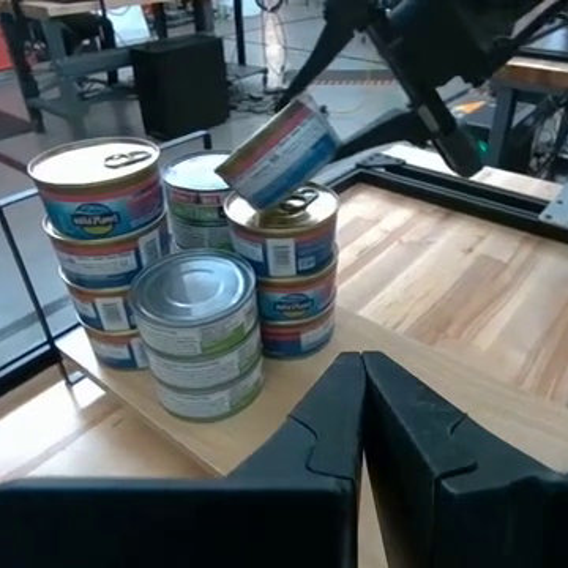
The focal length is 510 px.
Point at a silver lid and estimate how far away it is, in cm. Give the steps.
Location: (194, 286)
Edge pixels: (131, 288), (253, 288)
Size in the image = 253 - 131 = 122 px
Physical size ≈ 8.2 cm
Distance from the camera = focal length × physical size / size in the image = 510 × 8.2 / 122 = 34.3 cm
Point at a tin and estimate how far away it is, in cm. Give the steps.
Location: (92, 174)
Edge pixels: (41, 195), (159, 181)
Size in the image = √((159 - 41)² + (195 - 181)²) = 119 px
Physical size ≈ 7.5 cm
Distance from the camera = focal length × physical size / size in the image = 510 × 7.5 / 119 = 32.1 cm
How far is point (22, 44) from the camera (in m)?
3.16
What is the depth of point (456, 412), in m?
0.08
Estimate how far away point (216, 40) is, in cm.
334.4
